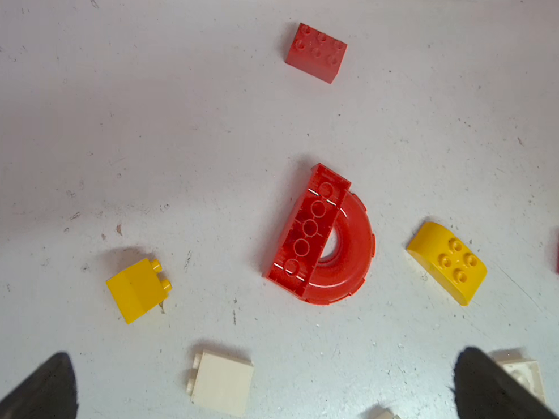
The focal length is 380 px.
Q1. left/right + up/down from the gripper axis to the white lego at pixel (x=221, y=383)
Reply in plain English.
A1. In the gripper's own frame, pointing the fingers straight at the white lego at pixel (x=221, y=383) calls for a shift of 26 mm left and 162 mm down.

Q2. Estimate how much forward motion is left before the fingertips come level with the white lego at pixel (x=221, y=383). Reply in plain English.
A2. The remaining forward travel before the fingers are even with the white lego at pixel (x=221, y=383) is 110 mm.

